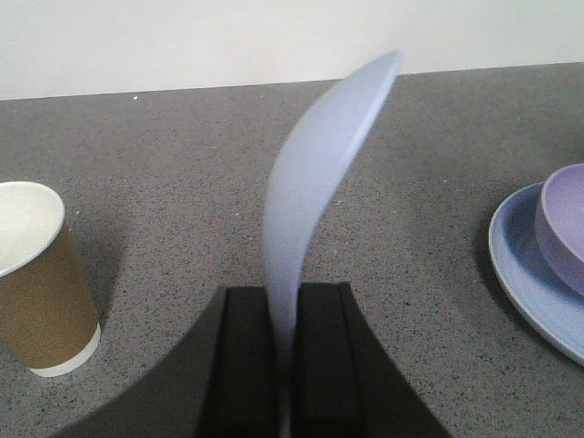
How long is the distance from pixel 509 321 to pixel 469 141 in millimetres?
256

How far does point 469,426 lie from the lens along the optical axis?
0.329 meters

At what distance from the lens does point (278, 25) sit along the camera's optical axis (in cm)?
62.6

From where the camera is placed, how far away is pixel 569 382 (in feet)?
1.146

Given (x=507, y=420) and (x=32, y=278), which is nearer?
(x=32, y=278)

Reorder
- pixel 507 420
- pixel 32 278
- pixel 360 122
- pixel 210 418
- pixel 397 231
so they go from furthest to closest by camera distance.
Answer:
pixel 397 231, pixel 507 420, pixel 32 278, pixel 360 122, pixel 210 418

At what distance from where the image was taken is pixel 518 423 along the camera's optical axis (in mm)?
330

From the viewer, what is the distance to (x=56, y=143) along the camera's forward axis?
57.6 cm

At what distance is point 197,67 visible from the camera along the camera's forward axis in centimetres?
65.5

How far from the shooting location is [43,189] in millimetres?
311

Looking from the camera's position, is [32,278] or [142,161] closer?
[32,278]

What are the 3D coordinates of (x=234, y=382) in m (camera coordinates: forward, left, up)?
(0.086, 0.011, -0.030)

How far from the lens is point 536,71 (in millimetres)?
690

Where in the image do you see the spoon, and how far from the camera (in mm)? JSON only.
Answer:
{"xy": [312, 165], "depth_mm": 100}

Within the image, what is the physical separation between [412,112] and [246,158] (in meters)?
0.236

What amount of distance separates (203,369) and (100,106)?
0.641 m

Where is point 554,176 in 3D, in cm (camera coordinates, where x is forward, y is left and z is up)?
(40.6, -22.9, 3.7)

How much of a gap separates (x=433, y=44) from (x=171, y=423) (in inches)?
27.82
